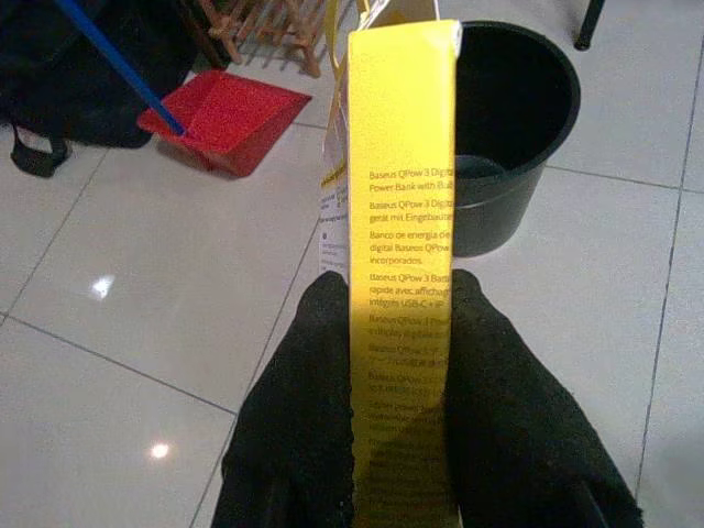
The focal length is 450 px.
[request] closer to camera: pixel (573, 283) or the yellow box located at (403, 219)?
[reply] the yellow box located at (403, 219)
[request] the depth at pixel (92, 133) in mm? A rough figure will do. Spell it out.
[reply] nine hundred thirty-five millimetres
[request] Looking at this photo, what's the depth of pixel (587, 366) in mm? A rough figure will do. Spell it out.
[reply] six hundred twenty-eight millimetres
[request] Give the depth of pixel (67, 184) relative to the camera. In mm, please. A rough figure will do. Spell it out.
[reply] nine hundred fifty-two millimetres
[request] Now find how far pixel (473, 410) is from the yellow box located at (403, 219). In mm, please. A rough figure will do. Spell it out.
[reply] thirty-two millimetres
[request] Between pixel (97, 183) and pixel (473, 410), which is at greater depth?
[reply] pixel (97, 183)
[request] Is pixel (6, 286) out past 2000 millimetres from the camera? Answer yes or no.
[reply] no
